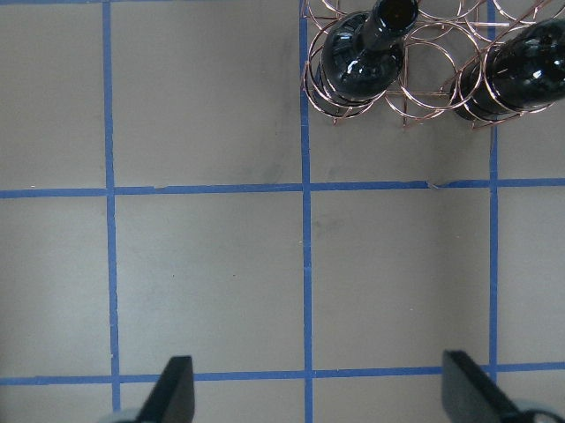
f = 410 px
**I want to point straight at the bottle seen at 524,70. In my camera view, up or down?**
up

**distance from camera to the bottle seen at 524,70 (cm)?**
roughly 35.5 centimetres

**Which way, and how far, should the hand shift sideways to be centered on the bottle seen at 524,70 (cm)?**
right 19.8 centimetres

